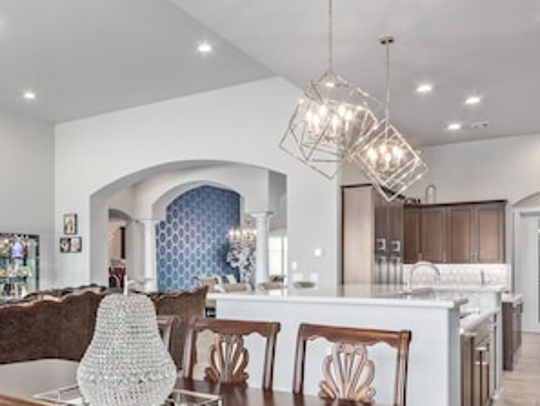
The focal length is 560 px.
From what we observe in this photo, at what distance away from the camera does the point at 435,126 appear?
27.0 feet

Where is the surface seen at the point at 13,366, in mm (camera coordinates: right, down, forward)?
(-1116, 712, 2246)

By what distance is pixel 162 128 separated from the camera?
838 centimetres

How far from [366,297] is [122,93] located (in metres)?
5.57

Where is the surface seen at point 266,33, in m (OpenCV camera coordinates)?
(-0.06, -1.33, 4.64)

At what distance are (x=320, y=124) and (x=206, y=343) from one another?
2.27 meters

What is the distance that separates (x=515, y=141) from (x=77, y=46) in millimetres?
6580

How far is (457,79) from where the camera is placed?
6.07 m

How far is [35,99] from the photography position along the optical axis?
802cm

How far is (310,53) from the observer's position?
5148 mm

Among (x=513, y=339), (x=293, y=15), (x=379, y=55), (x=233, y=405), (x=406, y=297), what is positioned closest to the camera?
(x=233, y=405)

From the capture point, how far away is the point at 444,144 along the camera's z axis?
950 centimetres

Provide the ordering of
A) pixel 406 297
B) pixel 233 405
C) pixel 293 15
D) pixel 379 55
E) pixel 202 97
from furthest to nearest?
pixel 202 97 > pixel 379 55 > pixel 293 15 > pixel 406 297 > pixel 233 405

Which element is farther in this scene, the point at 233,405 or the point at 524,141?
the point at 524,141

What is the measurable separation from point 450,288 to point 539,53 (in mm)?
2451

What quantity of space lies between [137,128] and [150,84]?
121cm

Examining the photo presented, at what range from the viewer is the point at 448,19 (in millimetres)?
4544

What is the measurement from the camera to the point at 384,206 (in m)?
7.57

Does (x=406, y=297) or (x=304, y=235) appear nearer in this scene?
(x=406, y=297)

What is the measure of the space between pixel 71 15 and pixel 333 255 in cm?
403

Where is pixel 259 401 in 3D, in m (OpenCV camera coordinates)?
(-0.04, 0.67, 1.82)

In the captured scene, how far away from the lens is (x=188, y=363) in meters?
2.25

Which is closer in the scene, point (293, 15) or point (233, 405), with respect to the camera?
point (233, 405)
